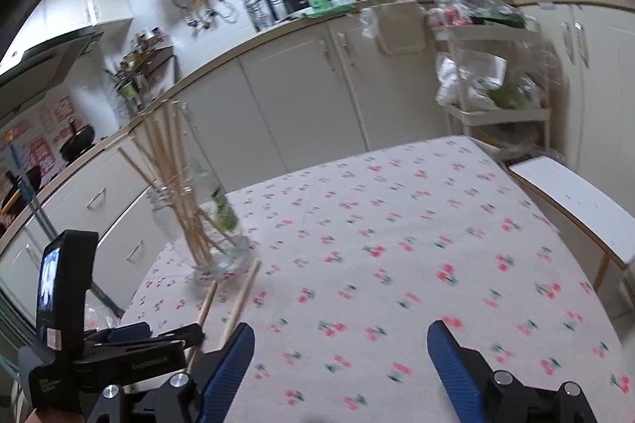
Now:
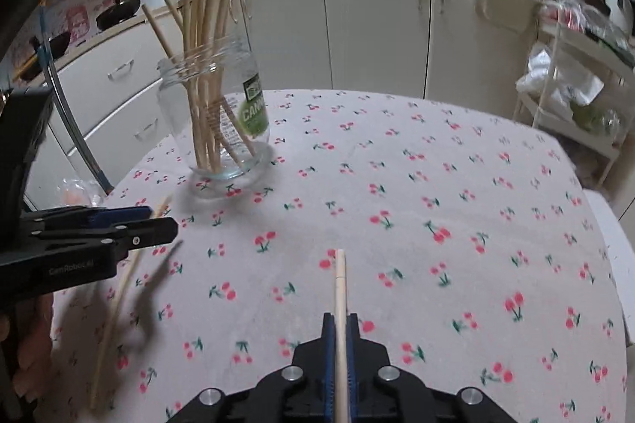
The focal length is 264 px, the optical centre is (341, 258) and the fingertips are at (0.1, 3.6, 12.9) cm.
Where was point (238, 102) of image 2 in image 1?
[212, 209]
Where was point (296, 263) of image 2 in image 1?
[283, 305]
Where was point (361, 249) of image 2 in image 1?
[323, 281]
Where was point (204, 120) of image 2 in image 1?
[192, 229]
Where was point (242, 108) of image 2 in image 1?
[216, 213]
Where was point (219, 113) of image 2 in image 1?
[201, 221]
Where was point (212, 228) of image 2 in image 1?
[221, 304]
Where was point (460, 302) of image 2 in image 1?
[402, 288]
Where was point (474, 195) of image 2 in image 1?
[398, 214]
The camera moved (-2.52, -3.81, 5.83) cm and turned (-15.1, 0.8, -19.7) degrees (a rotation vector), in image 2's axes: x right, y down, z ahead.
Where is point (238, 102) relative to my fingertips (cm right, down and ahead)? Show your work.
In image 1: (212, 209)
Lens distortion: too large to triangulate
Estimated depth ≈ 15.5 cm
Right of the camera ≈ -7.3 cm
Down from the camera ≈ -11.2 cm
Offset = (right, down, depth) - fingertips = (-7.3, -11.2, 15.5) - (0.1, 3.6, 12.9) = (-7.4, -14.8, 2.6) cm
Would closing now pinch that exact spot? no
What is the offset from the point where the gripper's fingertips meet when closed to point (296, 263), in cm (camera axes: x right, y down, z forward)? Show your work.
In image 1: (283, 305)
Lens distortion: small
With the camera's turn undone = (283, 305) rotated by (15.1, -0.8, 19.7) degrees = (279, 213)
Parallax in y = 213 - 263 = -50 px
Pixels from centre = 213 - 258 = -45 px
Depth = (focal length × move down - pixels from centre × move ahead) / parallax = (264 × (-3.81) - (-45) × 5.83) / (-50) = (-1005.84 - (-262.35)) / (-50) = -743.49 / (-50) = 14.9 cm
Right of the camera = (x - centre x) × depth / focal length = (296 - 341) × 14.9 / 264 = -2.5 cm
Down from the camera = (y - centre y) × depth / focal length = (263 - 258) × 14.9 / 264 = 0.3 cm
Offset = (right, down, depth) - fingertips = (-2.5, 0.3, 14.9) - (0.1, 3.6, 12.9) = (-2.6, -3.3, 2.0) cm
Would closing now pinch that exact spot? no
